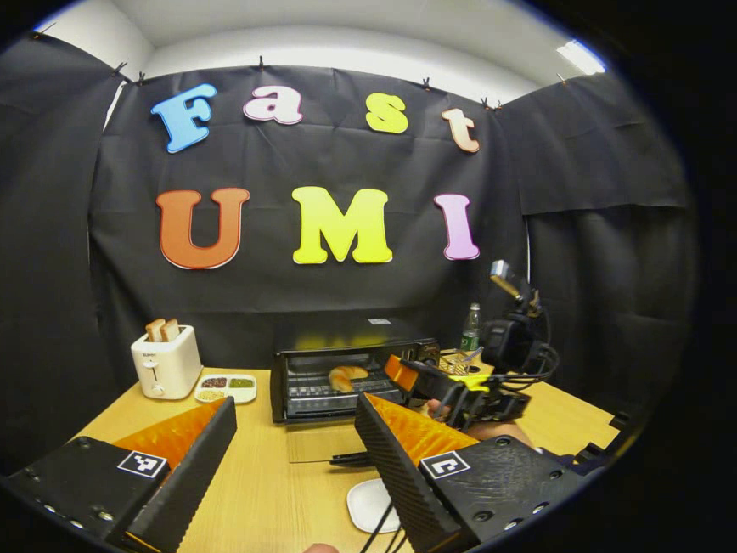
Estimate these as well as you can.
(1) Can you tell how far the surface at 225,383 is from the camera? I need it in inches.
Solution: 22.3 in
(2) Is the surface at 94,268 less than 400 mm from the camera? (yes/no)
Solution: No
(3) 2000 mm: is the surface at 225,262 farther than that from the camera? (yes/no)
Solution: No
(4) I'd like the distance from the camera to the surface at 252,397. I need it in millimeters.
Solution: 533 mm
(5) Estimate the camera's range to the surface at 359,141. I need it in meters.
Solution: 0.959 m
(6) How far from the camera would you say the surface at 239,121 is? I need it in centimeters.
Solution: 77.5 cm
